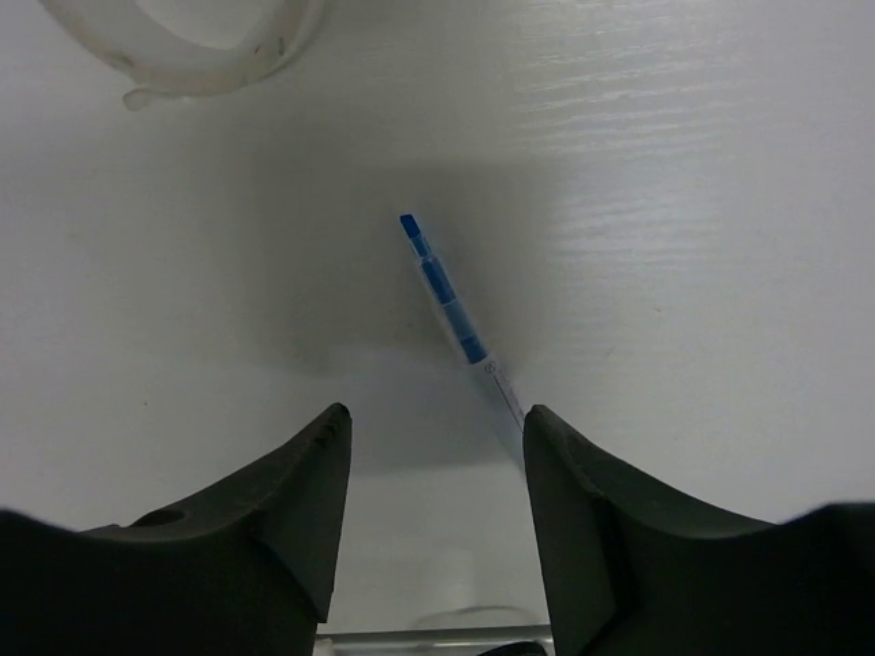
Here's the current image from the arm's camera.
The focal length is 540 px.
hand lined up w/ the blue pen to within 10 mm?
No

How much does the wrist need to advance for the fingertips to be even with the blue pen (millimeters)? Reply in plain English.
Around 11 mm forward.

